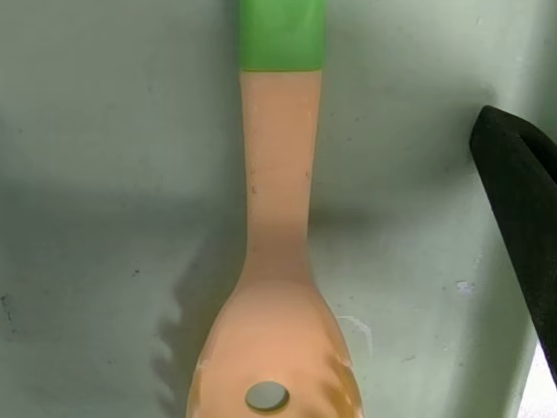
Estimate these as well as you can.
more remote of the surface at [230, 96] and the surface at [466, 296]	The surface at [466, 296].
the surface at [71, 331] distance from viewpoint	14.0 cm.
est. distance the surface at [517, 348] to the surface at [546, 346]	5.0 cm.
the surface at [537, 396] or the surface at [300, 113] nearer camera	The surface at [300, 113].
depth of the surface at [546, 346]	10.2 cm.
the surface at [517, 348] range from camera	15.0 cm.
